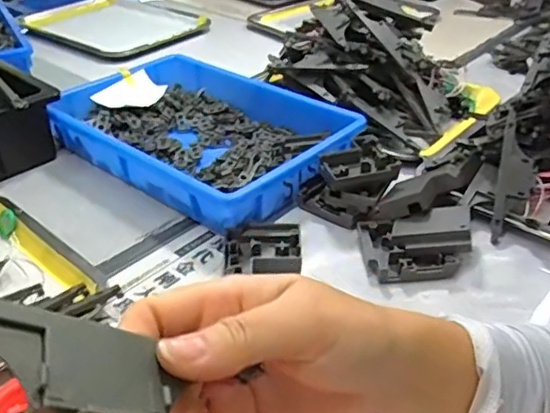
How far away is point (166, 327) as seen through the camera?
0.697ft

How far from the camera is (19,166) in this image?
710 millimetres

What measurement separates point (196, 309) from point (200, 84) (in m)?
0.710

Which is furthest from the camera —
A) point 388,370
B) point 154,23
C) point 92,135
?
point 154,23

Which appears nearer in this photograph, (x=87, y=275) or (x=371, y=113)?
(x=87, y=275)

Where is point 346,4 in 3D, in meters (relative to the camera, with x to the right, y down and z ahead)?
(0.097, -0.275, 0.772)

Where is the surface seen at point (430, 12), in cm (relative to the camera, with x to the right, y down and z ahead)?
(34.8, -43.5, 126.8)

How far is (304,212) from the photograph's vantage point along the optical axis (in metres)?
0.639

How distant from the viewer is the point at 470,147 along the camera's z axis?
63.6 centimetres

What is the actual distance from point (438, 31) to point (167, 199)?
92.9cm

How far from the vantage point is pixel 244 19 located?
123.2 cm

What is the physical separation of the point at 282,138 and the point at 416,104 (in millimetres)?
192

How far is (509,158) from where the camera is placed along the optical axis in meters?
0.590

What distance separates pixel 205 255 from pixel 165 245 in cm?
4.8

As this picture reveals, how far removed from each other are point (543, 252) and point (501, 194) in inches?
2.80

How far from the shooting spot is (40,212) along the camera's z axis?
626 millimetres

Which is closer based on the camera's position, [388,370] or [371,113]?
[388,370]

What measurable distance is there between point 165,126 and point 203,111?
0.060 meters

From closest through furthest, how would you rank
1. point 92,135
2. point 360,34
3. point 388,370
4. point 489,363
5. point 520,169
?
point 388,370 < point 489,363 < point 520,169 < point 92,135 < point 360,34

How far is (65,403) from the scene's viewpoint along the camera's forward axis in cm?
15.6

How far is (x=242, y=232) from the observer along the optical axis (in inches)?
23.07

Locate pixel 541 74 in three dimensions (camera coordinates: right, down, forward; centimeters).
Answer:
(28.9, -14.3, 61.0)

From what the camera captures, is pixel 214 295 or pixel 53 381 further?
pixel 214 295
